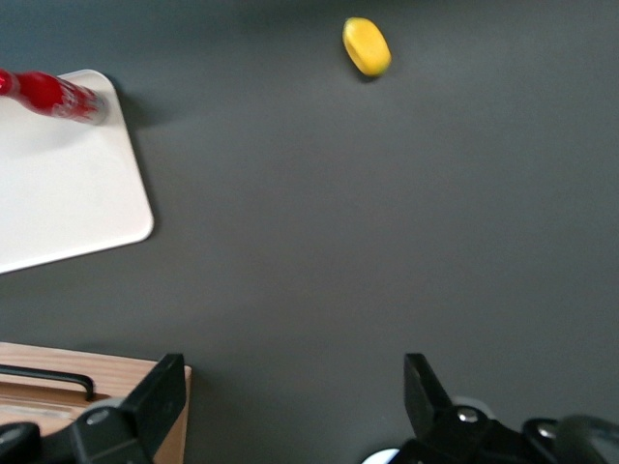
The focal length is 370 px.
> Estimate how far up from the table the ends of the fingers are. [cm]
44.7
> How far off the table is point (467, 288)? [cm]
0.0
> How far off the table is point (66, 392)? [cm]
10.1
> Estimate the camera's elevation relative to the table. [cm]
59.2
